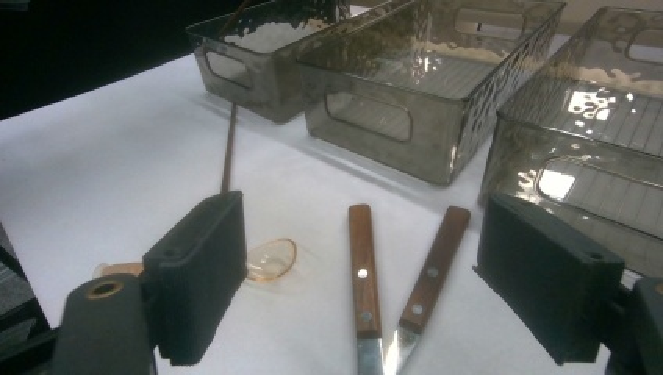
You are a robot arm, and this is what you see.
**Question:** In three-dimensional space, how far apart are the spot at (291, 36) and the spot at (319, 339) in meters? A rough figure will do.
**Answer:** 0.45 metres

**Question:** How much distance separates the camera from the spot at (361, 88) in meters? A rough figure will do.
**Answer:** 0.26 metres

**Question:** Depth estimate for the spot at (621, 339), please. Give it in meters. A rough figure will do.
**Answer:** 0.06 metres

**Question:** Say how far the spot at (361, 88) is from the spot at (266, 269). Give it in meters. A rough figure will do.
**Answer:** 0.15 metres

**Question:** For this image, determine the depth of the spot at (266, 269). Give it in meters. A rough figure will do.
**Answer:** 0.23 metres

